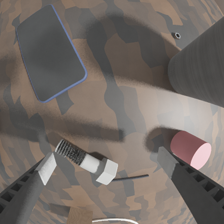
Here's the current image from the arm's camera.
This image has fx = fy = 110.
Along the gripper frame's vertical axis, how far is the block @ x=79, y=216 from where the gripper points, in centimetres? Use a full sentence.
To bring the jaws onto the block @ x=79, y=216 vertically in the wrist view, the gripper should travel 16.2 cm down.
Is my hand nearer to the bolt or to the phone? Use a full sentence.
Comparing the bolt with the phone, the fingertips are nearer to the bolt.
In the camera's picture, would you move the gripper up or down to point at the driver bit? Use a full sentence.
In this camera frame, the fingers aim at the driver bit once they move down.
